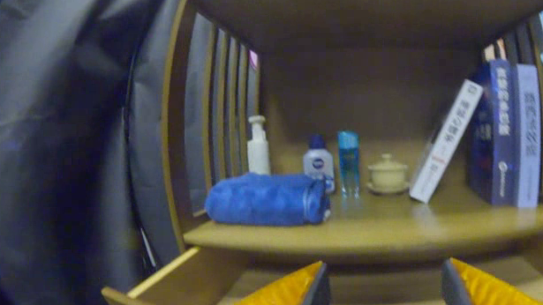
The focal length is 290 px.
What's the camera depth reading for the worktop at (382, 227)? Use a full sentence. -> The camera sees the worktop at (382, 227) at a depth of 33.5 cm.
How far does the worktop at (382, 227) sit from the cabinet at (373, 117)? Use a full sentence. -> A straight line from the cabinet at (373, 117) to the worktop at (382, 227) would be 34.4 cm long.
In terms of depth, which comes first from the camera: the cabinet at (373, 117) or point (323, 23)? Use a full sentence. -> In this photo, of the cabinet at (373, 117) and point (323, 23), the one closer to the camera is point (323, 23).
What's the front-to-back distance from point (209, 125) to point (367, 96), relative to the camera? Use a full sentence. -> How much farther point (367, 96) is than point (209, 125) from the camera: 14.9 cm.
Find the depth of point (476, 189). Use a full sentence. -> The depth of point (476, 189) is 42.5 cm.
